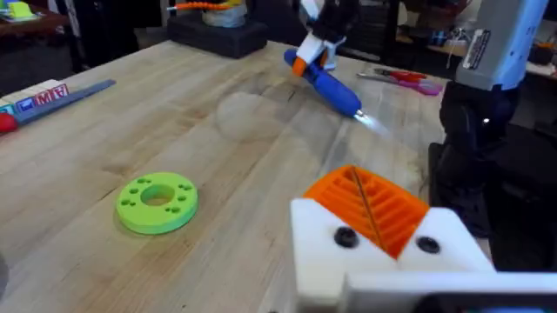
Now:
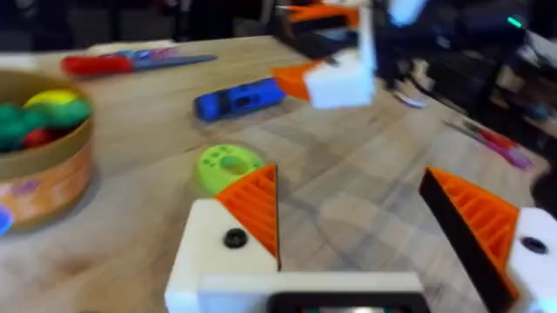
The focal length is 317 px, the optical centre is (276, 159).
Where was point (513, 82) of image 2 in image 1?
[409, 17]
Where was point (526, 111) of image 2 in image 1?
[428, 40]
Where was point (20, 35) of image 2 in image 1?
out of view
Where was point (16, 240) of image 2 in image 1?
out of view
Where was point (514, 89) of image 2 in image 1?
[413, 23]
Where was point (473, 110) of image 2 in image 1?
[383, 54]
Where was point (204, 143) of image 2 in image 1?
[120, 182]
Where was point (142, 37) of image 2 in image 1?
[35, 82]
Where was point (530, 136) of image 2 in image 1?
[437, 61]
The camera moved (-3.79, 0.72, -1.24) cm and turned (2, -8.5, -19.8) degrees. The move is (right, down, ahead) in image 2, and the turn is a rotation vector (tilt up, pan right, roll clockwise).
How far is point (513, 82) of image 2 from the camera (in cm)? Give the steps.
Match in image 1: (409, 17)
Lens distortion: small
With the camera's turn undone = (409, 17) rotated by (-2, 8.5, 19.8) degrees = (508, 83)
Disparity in x = 508 - 513 = -5 px, too small to triangulate
Estimated depth ≈ 173.1 cm
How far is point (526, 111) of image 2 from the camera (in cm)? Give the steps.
Match in image 1: (428, 40)
Lens distortion: small
With the camera's turn undone = (428, 40) rotated by (-2, 8.5, 19.8) degrees = (522, 113)
Disparity in x = 522 - 526 = -4 px, too small to triangulate
Estimated depth ≈ 172.3 cm
